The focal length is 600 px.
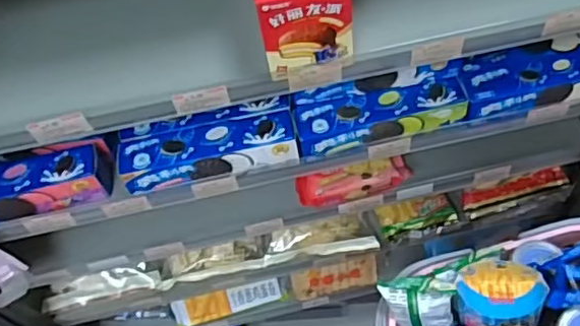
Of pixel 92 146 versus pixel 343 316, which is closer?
pixel 92 146

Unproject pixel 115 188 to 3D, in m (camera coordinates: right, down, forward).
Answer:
(-0.218, 0.031, 0.774)

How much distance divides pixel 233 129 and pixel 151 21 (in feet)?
0.634

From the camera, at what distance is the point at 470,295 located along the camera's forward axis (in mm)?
810

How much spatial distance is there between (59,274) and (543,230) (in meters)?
0.704

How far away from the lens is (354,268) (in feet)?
3.928

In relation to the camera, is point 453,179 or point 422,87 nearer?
point 422,87

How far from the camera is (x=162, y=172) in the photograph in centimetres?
73.6

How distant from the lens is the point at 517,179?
101.8cm

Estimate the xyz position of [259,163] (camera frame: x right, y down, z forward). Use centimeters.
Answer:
(-3.7, -0.1, 75.1)

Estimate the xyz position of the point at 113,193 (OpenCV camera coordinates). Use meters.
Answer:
(-0.220, 0.037, 0.772)

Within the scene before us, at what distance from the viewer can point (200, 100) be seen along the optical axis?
616 millimetres

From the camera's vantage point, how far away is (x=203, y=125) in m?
0.750

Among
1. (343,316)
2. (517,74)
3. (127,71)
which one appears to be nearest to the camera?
(517,74)

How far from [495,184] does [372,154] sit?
0.349 m

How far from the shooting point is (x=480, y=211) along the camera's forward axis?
101.6 centimetres

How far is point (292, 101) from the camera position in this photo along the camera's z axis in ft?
2.449

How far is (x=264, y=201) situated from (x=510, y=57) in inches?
15.31

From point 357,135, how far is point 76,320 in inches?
25.18

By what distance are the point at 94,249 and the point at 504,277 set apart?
579 millimetres

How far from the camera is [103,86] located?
0.794 m

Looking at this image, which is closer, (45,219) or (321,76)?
(321,76)

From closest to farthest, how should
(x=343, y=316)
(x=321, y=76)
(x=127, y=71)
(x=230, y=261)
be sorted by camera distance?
1. (x=321, y=76)
2. (x=127, y=71)
3. (x=230, y=261)
4. (x=343, y=316)
